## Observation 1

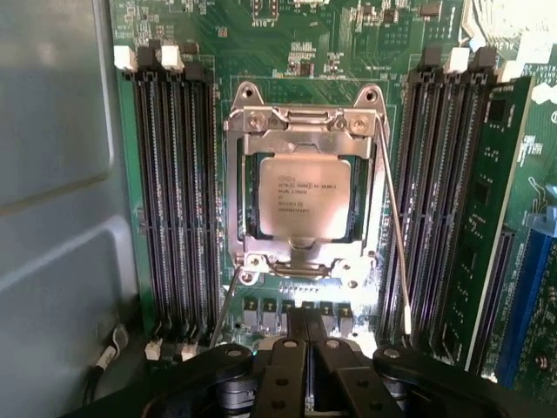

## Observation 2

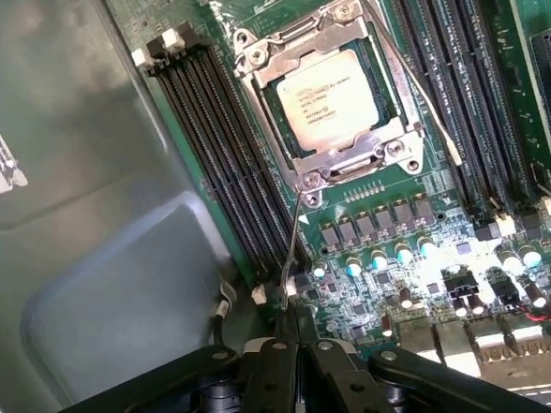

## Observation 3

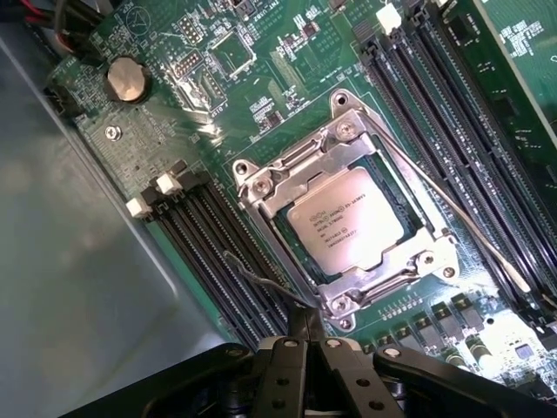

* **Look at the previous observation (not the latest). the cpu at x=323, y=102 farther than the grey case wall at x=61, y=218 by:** 5.1 centimetres.
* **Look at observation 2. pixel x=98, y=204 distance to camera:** 15.2 centimetres.
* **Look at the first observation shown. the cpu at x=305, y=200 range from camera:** 16.3 centimetres.
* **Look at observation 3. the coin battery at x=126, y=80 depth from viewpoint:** 16.3 centimetres.
